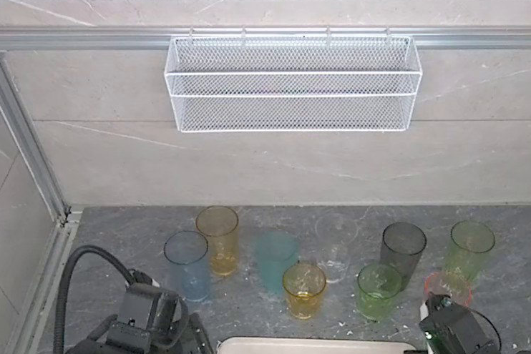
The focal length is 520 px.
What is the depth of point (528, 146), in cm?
114.3
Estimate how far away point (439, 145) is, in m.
1.151
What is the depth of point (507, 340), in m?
1.009
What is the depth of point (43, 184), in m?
1.184
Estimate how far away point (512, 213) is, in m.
1.234
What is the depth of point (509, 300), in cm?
107.0
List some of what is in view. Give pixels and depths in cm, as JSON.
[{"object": "tall blue glass", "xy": [190, 258], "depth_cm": 95.5}, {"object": "tall amber glass", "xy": [222, 234], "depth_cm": 102.6}, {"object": "short clear glass", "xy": [334, 259], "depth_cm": 110.1}, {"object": "tall teal glass", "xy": [275, 251], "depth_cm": 104.7}, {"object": "tall grey glass", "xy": [403, 244], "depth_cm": 99.7}, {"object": "tall green glass", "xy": [467, 251], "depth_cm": 97.3}]
